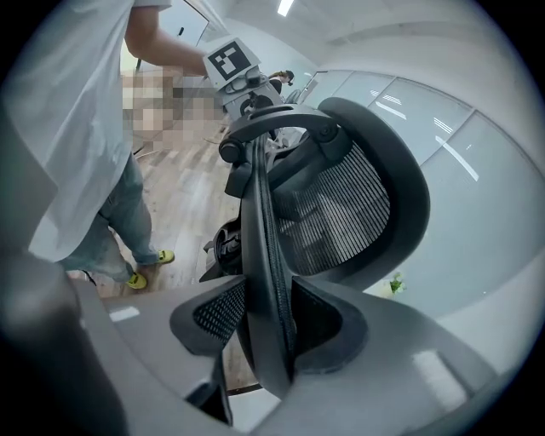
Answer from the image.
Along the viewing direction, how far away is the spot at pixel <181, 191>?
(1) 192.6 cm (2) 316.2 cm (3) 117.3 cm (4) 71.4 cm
3
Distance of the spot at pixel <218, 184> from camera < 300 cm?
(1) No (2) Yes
2
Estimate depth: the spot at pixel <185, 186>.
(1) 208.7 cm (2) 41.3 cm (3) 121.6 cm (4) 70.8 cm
3
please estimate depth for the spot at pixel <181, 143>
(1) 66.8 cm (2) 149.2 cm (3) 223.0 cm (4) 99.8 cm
2
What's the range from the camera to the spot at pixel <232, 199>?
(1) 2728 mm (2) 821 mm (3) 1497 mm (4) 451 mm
3
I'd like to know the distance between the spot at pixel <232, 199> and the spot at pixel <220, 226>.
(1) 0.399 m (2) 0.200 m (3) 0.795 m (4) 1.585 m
1
